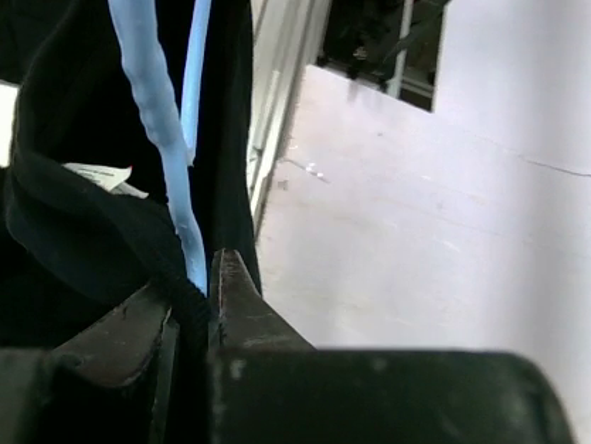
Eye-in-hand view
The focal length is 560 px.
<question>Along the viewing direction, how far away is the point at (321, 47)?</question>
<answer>Roughly 0.477 metres.</answer>
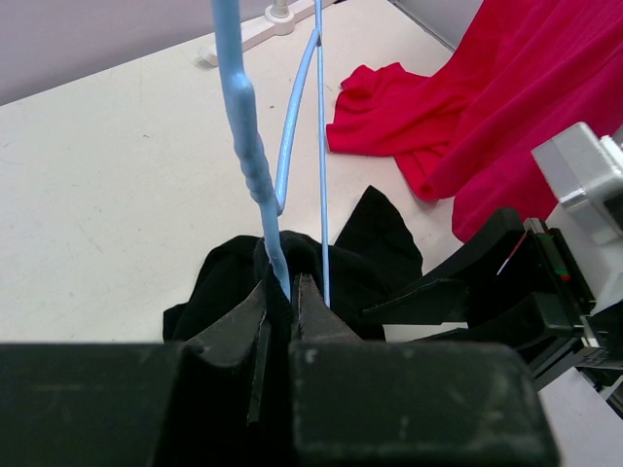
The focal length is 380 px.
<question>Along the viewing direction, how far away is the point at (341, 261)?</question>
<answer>Roughly 0.455 metres.</answer>
